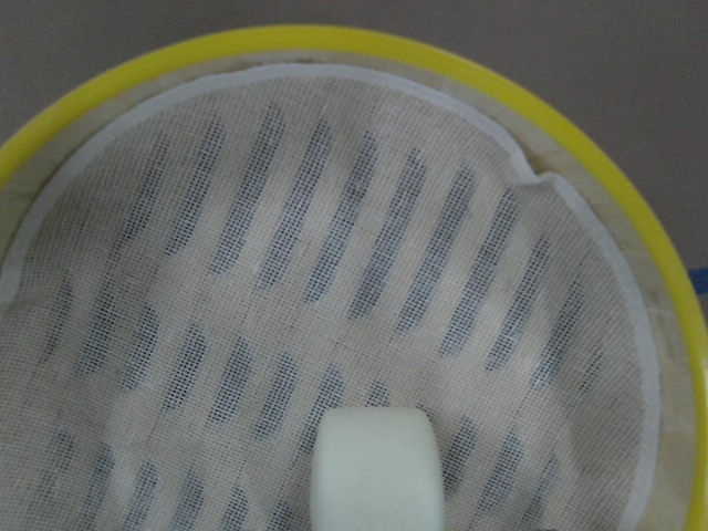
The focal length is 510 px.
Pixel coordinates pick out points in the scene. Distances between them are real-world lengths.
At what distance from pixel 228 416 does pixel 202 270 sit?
0.160ft

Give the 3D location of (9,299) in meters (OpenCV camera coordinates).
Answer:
(-0.102, 0.009, 0.152)

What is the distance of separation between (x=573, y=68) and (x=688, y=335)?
10.1 cm

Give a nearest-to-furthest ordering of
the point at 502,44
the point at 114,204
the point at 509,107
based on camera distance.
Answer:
the point at 509,107, the point at 114,204, the point at 502,44

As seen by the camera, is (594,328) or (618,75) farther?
(618,75)

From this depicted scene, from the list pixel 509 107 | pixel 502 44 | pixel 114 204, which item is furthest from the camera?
pixel 502 44

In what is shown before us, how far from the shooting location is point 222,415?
168 millimetres

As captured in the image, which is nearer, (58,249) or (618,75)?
(58,249)

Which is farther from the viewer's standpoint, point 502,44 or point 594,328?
point 502,44

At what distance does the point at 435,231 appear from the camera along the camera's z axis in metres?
0.161

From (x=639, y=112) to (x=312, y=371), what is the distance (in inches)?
5.72

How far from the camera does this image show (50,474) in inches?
6.45

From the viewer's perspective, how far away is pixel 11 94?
0.606ft

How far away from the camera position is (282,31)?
0.408ft

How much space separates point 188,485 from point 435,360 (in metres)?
0.092

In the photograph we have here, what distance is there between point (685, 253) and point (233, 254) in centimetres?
15.9

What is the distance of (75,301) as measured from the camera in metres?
0.163

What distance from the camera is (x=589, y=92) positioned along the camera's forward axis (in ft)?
0.593

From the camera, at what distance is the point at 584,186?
0.138 m

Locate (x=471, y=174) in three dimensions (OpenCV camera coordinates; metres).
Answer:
(0.036, -0.028, 0.156)

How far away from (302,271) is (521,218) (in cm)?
7.0

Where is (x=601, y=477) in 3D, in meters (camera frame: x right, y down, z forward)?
(0.078, 0.066, 0.161)

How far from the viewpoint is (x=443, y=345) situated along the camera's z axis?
0.542 ft
